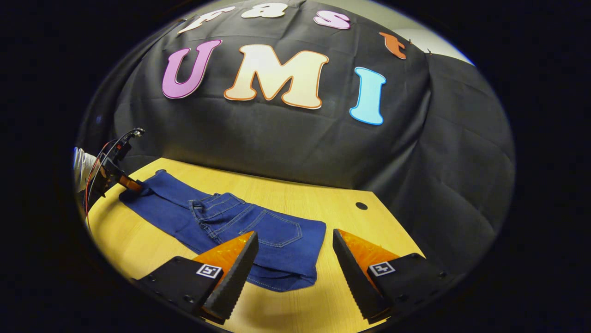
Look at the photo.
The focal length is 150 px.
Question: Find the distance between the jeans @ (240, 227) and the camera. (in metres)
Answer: ~0.30 metres

